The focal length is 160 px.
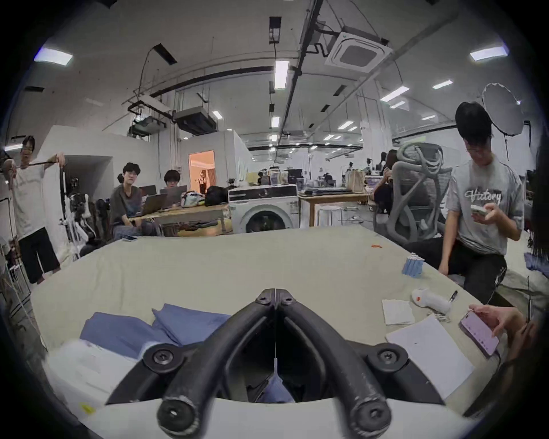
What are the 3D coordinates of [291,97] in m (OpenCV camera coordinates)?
(0.562, -3.960, 4.279)

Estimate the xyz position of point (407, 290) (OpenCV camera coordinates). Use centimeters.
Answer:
(39.9, 21.2, 35.0)

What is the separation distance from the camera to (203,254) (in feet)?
2.479

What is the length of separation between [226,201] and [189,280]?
37.55 inches

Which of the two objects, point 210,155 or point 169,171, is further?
point 210,155

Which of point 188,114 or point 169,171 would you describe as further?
point 188,114

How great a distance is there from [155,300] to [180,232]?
155.8cm

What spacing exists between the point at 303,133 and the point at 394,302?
8.743 meters

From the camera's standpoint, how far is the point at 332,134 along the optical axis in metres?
7.365

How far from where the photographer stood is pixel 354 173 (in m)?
1.331

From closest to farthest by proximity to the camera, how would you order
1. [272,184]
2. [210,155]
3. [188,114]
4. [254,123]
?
1. [272,184]
2. [188,114]
3. [210,155]
4. [254,123]

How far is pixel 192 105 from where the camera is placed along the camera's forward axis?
5.342 meters

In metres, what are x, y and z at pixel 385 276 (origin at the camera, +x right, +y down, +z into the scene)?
(0.370, 0.190, 0.441)

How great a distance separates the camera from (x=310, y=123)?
25.010 feet

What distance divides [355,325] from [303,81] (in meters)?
7.693

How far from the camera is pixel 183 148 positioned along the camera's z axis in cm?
544.3

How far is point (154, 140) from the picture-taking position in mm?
4630

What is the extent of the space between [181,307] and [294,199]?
1156 mm

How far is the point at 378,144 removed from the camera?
5.041 m

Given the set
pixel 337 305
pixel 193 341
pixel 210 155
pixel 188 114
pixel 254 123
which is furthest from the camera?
pixel 254 123

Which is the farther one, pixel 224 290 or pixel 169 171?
pixel 169 171

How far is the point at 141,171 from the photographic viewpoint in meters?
4.201

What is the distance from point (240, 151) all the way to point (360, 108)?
5.517m
